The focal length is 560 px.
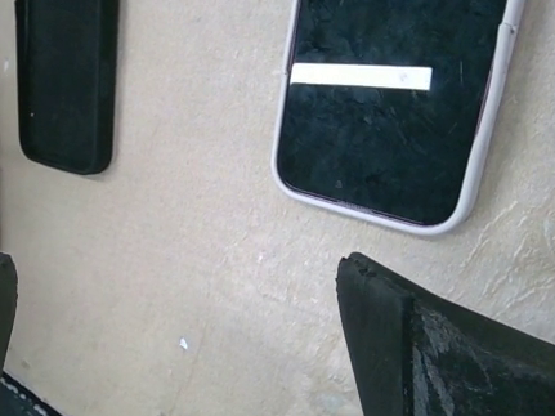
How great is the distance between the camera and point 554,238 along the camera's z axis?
189 millimetres

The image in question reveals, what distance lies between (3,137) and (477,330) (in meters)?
0.34

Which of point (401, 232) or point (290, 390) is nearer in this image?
point (401, 232)

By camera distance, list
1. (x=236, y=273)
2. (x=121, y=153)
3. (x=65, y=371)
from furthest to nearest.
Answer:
(x=65, y=371)
(x=121, y=153)
(x=236, y=273)

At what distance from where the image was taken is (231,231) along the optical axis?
10.13 inches

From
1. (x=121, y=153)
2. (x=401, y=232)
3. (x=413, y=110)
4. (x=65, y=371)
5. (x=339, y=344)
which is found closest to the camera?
(x=413, y=110)

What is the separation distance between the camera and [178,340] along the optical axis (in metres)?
0.29

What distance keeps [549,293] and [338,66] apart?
10.1cm

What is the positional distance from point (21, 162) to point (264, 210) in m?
0.19

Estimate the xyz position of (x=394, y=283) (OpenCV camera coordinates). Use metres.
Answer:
(0.023, 0.016, 0.120)

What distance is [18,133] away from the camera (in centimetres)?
32.2

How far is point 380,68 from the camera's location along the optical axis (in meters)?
0.20

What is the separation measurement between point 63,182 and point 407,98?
212 mm

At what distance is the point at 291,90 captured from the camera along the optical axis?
0.708 ft

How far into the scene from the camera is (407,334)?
0.356 feet

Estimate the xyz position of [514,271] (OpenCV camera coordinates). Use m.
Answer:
(0.076, 0.021, 0.197)

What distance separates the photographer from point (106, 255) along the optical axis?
0.31 m

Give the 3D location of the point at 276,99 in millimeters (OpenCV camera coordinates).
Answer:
(-1, -45, 234)

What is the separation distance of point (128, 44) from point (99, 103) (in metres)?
0.03

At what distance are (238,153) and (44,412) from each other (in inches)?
9.79

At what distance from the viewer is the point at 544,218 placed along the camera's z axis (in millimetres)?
190

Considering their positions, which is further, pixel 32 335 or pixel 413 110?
pixel 32 335

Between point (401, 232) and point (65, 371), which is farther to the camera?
point (65, 371)
